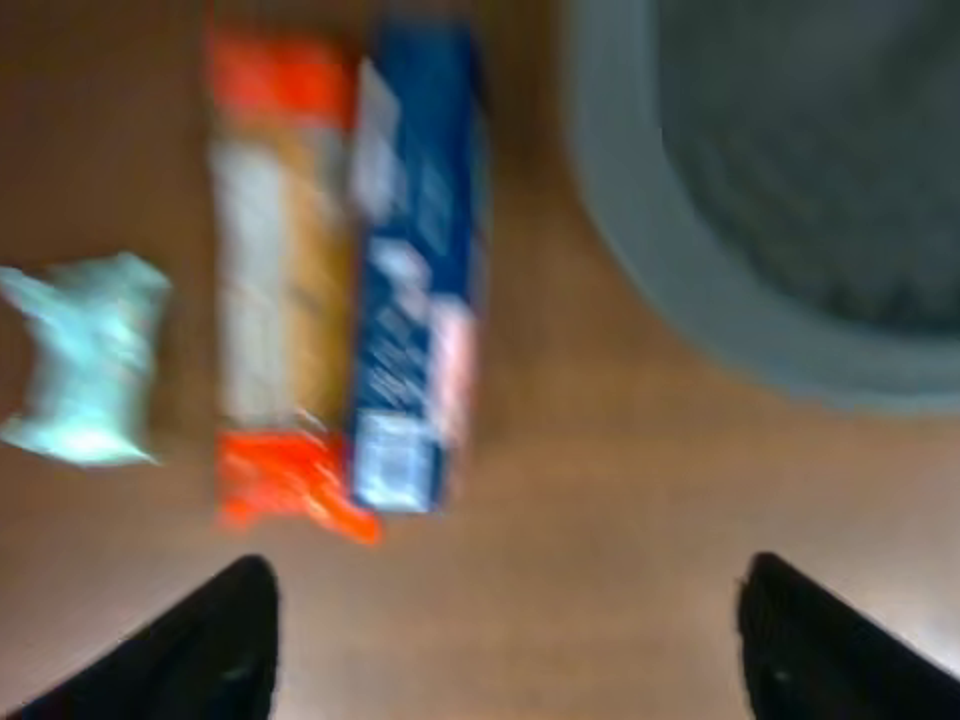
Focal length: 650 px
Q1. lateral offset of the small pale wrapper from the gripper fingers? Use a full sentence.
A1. The off-center distance of the small pale wrapper from the gripper centerline is 0.271 metres to the left.

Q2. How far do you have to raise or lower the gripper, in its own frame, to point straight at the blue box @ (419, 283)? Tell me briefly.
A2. It's 0.042 metres down in the gripper's frame.

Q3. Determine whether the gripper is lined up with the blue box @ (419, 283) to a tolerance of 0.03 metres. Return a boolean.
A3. false

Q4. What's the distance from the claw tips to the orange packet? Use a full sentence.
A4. The distance separating the orange packet from the fingertips is 0.332 metres.

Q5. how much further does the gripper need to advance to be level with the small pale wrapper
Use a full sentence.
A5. Along the gripper's pointing direction, the small pale wrapper lies ahead of the fingertips by 0.273 metres.

